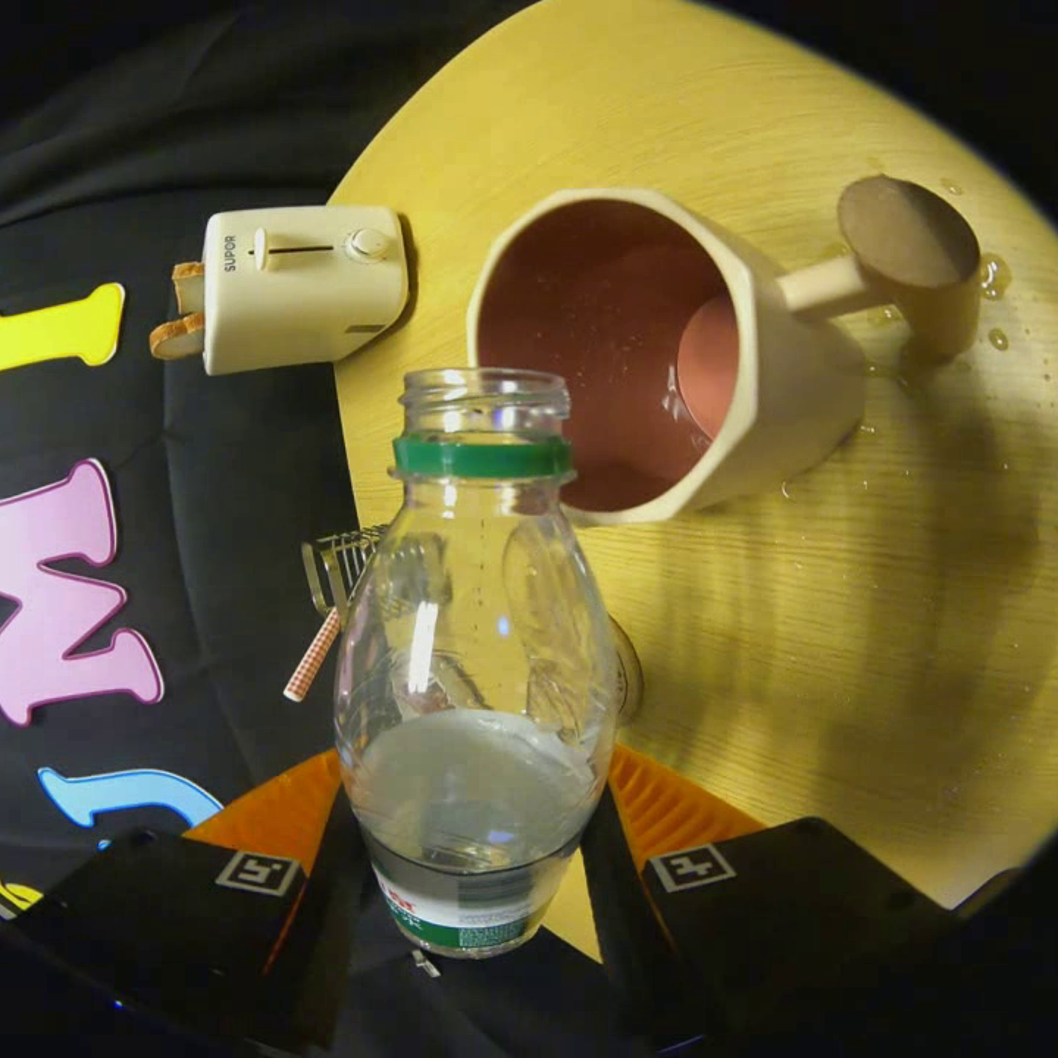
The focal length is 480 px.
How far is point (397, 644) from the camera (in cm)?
8.6
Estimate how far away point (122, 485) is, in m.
0.487
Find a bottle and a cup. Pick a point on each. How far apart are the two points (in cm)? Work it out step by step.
Bottle: at (475, 661), depth ≈ 8.3 cm
Cup: at (651, 351), depth ≈ 16.7 cm
Difference in the image plane ≈ 13.2 cm
Depth difference = 16.7 − 8.3 = 8.4 cm
Total distance = √(difference in the image plane² + depth difference²) = √(13.2² + 8.4²) = 15.6 cm
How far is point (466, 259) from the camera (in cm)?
28.4
